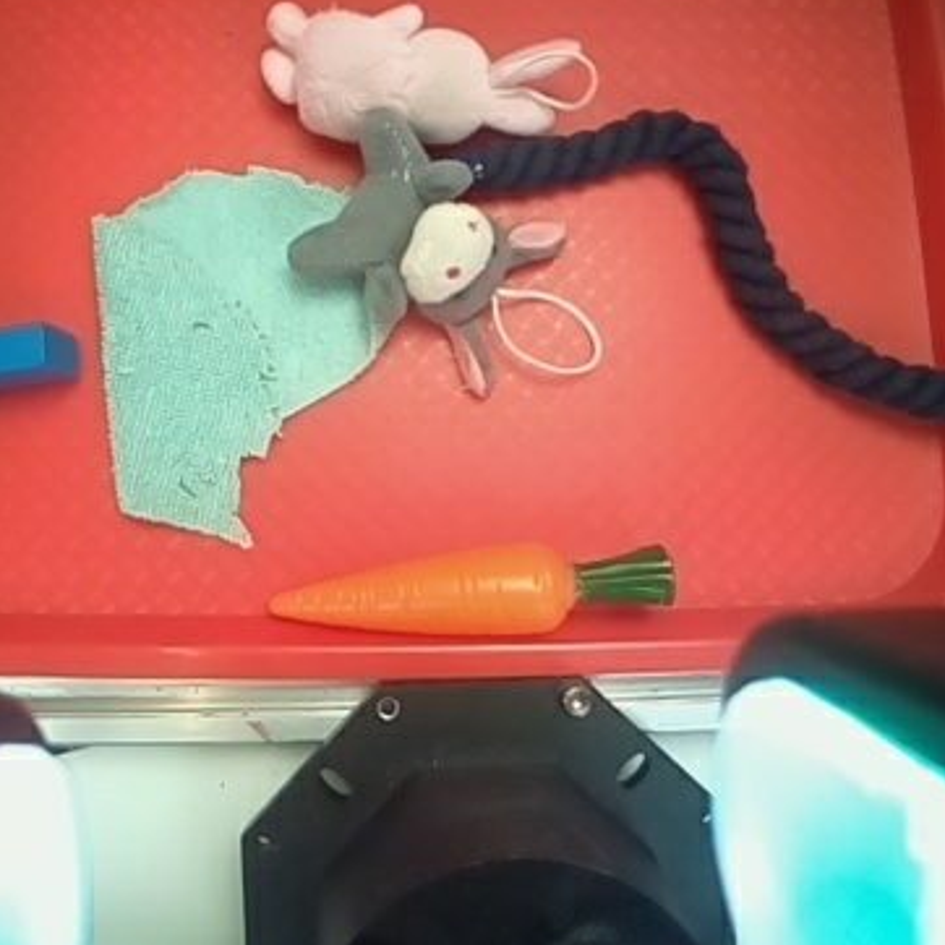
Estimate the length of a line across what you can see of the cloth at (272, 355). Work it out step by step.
Physical span: about 9.1 cm
Endpoints: (106, 370), (379, 347)
Span in pixels = sqrt((379 - 106)^2 + (370 - 347)^2) = 274 px
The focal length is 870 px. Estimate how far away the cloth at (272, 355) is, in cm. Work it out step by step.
Distance = focal length * physical span / span in pixels = 870 * 9.1 / 274 = 28.9 cm
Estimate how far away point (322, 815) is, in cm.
26.0
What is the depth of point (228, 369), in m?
0.286
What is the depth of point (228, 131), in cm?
29.8
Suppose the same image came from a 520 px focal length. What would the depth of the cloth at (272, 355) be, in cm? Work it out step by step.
Distance = focal length * physical span / span in pixels = 520 * 9.1 / 274 = 17.3 cm
